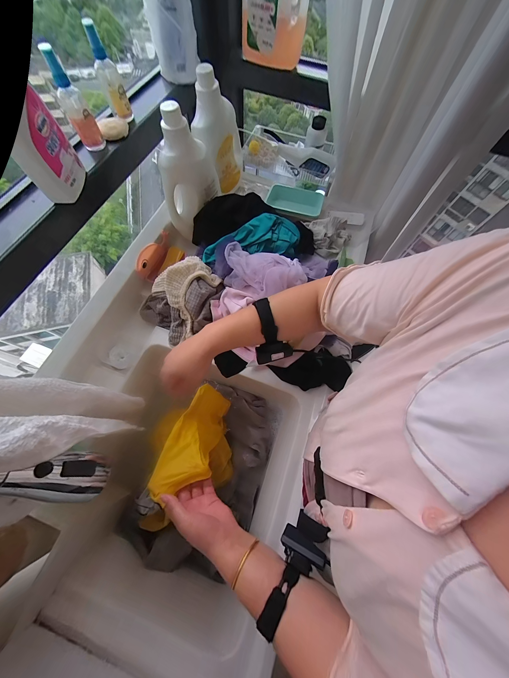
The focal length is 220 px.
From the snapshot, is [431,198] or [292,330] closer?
[292,330]

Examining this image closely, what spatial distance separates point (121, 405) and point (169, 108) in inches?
23.82

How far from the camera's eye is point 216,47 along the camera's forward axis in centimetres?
63.6

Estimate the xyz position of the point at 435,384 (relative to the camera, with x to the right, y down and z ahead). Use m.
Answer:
(0.150, 0.038, 0.185)

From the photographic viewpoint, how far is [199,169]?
1.805 ft

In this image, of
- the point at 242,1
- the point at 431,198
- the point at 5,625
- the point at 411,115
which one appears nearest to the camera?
the point at 5,625

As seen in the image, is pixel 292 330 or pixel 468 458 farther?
pixel 292 330

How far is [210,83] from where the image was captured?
51.1 cm

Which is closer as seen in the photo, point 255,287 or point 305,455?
point 305,455

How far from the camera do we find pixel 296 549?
0.347 metres

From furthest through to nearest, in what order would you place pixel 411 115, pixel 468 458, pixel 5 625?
1. pixel 411 115
2. pixel 5 625
3. pixel 468 458

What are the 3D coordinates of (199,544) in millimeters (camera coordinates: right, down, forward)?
(-89, 330, 358)

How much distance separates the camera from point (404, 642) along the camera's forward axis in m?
0.169

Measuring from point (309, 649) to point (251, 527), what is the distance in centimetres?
22.8

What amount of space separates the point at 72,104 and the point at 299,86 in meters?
0.576

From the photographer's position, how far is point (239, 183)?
0.771 metres

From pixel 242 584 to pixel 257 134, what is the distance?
1162 millimetres

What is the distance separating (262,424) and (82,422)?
41.2 cm

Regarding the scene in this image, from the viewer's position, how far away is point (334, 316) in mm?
348

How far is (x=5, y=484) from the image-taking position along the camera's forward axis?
7.59 inches

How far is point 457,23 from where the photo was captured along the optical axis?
1.451 ft

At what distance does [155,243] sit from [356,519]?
2.269 feet

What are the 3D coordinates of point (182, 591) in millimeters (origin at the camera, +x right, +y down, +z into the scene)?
(-151, 528, 468)
